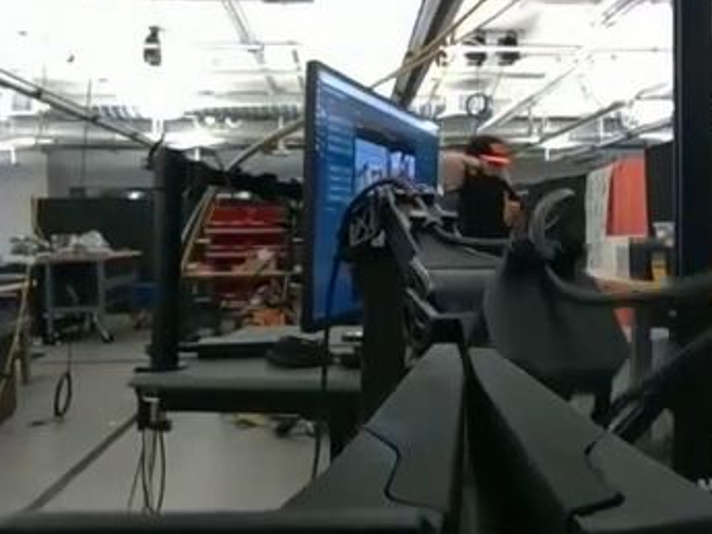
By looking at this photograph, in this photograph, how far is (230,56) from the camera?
5.103 m

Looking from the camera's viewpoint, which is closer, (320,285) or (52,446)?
(320,285)

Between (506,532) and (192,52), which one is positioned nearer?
(506,532)

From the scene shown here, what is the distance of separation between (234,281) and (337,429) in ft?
12.910

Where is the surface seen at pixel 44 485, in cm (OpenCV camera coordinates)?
(-145.5, 102.5, 323.6)

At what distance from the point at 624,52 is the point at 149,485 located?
15.455 feet

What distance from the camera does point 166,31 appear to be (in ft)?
16.849

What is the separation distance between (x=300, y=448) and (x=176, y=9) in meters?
3.340

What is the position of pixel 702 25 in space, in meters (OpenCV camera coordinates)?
(0.375, -0.261, 0.691)

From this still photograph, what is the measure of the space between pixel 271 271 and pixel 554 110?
8.161 ft

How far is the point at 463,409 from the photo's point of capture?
0.271ft

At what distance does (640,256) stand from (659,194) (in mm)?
692

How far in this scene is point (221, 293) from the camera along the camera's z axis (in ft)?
16.119

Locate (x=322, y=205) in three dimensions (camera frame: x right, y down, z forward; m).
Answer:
(-0.050, -0.097, 1.055)

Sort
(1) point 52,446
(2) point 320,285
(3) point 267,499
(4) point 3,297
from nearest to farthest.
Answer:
(2) point 320,285
(3) point 267,499
(1) point 52,446
(4) point 3,297

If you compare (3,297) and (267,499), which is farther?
(3,297)

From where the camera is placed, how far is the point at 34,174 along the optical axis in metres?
5.426

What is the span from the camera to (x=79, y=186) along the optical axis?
5.537 metres

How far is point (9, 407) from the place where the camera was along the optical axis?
4.271 metres

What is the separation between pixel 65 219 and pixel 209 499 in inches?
129.94

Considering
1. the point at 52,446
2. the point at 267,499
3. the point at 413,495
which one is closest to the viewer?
the point at 413,495

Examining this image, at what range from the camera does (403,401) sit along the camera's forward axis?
0.083m

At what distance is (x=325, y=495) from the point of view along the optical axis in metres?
0.061
